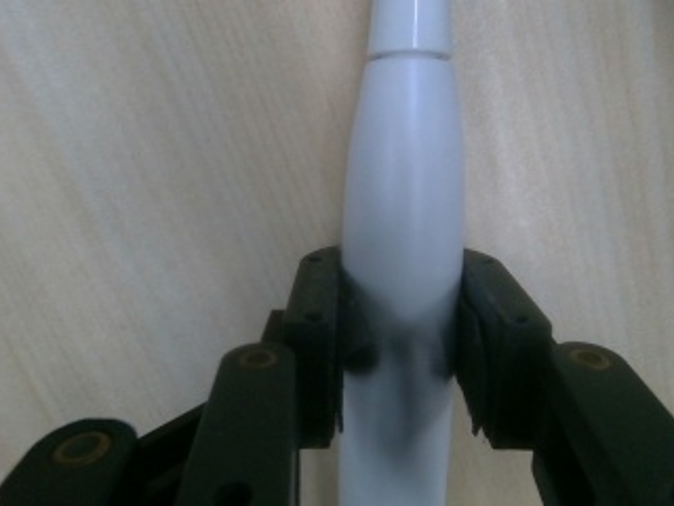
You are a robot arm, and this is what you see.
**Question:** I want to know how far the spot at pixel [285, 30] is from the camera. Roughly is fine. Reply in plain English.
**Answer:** The distance between the lens and the spot at pixel [285, 30] is 4 inches.

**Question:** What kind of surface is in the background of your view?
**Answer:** It is a light-coloured surface with a wood grain.

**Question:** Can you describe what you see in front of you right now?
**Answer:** My two dark gripper fingers are on either side of a smooth, pale, rounded object that narrows toward the top, where a thin seam runs across it. Behind it is a light surface with a wood grain.

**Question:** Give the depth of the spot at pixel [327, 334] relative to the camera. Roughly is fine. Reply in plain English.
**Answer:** From the viewpoint of this photo, the spot at pixel [327, 334] is 3 inches away.

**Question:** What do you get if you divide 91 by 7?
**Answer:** Dividing 91 by 7 gives 13.

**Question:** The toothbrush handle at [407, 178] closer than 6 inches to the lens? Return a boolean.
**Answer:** true

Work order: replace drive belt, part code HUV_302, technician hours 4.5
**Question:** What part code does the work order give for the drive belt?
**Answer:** The part code for the drive belt is HUV_302.

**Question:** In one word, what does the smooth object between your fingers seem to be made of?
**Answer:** Plastic

